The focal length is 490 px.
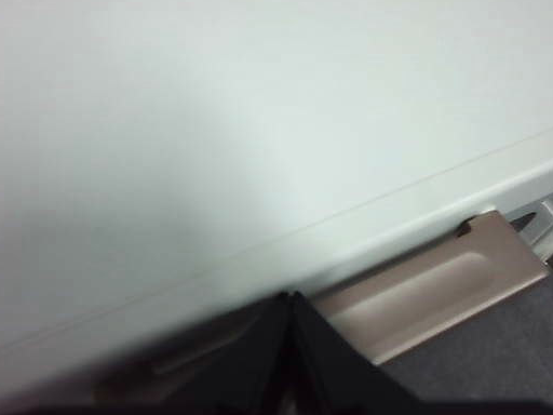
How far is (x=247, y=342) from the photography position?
0.331ft

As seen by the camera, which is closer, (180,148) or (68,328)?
(68,328)

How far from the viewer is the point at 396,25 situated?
186mm

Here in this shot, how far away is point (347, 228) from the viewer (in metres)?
0.138

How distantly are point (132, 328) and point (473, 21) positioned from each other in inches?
6.55

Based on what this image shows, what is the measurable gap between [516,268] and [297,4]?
12.3 cm

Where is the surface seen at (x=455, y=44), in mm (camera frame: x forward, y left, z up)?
(182, -66, 61)

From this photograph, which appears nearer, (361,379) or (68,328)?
(361,379)

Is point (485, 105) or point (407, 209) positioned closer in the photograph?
point (407, 209)

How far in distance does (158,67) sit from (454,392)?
27.5 cm

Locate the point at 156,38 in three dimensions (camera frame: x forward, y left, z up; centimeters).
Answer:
(17.5, 4.2, 6.0)

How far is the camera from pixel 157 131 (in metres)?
0.154

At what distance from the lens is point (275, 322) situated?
110 mm

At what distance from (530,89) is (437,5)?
5.1 cm

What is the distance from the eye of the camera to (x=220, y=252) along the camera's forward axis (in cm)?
13.2

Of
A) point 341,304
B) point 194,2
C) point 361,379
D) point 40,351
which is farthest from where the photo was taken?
point 194,2

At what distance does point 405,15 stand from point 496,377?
0.252 m

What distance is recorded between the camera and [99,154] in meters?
0.148

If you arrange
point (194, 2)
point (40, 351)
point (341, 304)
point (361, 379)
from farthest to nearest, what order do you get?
point (194, 2) > point (341, 304) > point (40, 351) > point (361, 379)

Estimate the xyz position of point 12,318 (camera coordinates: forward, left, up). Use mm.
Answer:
(121, 64, -27)

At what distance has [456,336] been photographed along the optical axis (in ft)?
1.116

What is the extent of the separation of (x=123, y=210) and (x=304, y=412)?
7.3 cm

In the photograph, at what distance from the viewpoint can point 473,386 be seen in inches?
12.66
